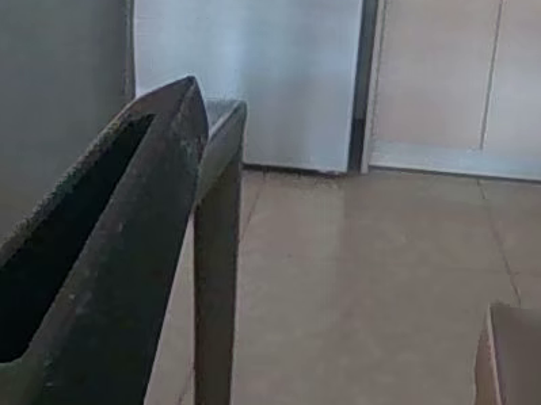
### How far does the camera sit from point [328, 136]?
2.001 m.

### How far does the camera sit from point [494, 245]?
1.592 m.

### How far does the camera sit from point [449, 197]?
1.775 m.

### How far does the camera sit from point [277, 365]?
1.305 m.

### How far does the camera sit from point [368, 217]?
1.695 m.

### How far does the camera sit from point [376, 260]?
1.552 m.

